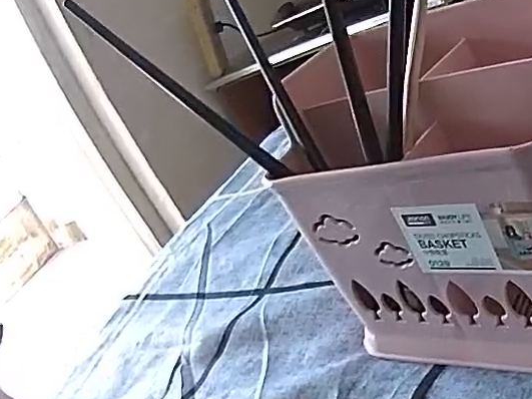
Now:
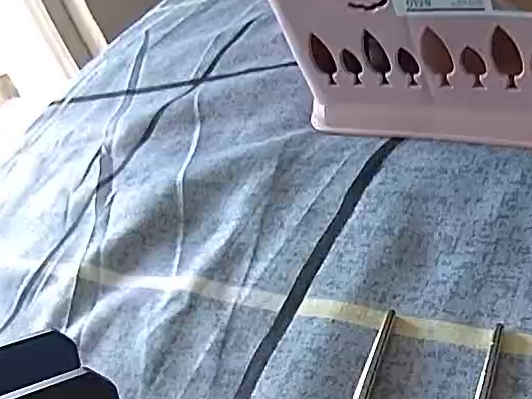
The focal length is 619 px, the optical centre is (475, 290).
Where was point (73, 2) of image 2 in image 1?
[132, 157]
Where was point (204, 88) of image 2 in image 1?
[268, 301]
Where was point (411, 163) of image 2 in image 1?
[451, 395]
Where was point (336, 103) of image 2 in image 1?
[383, 334]
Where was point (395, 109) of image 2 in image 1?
[434, 341]
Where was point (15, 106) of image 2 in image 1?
[84, 249]
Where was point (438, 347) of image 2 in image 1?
out of view
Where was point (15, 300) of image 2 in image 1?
out of view
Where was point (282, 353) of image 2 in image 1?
out of view
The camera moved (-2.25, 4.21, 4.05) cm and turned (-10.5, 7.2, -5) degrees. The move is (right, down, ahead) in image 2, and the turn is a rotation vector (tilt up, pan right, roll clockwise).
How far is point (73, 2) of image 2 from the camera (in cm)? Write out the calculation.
Same point in image 1: (132, 157)
Lens distortion: too large to triangulate
Estimated depth: about 106.0 cm
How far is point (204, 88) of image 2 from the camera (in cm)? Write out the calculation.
Same point in image 1: (268, 301)
Lens distortion: too large to triangulate
Estimated depth: about 32.0 cm
